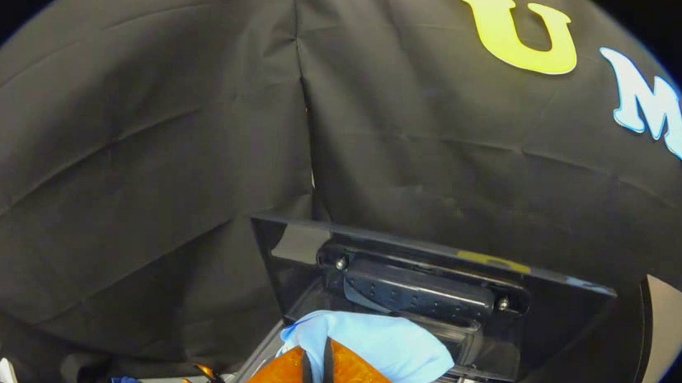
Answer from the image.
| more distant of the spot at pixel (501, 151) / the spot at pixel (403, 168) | spot at pixel (403, 168) |
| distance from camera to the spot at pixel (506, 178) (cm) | 61.5 |
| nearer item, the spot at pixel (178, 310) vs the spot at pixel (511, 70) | spot at pixel (511, 70) |
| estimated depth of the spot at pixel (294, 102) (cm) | 73.1 |
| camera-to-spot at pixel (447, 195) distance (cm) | 69.3 |
